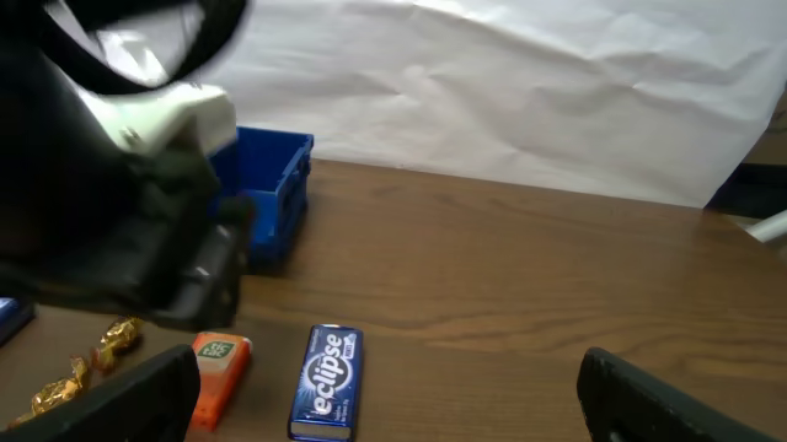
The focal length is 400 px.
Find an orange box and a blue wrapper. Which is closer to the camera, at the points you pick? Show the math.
Orange box: at (219, 373), depth ≈ 9.4 cm
Blue wrapper: at (324, 410), depth ≈ 23.5 cm
Comparison: 9.4 < 23.5
Answer: orange box
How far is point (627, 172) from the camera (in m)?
0.616
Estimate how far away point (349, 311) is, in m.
0.346
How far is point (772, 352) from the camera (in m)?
0.369
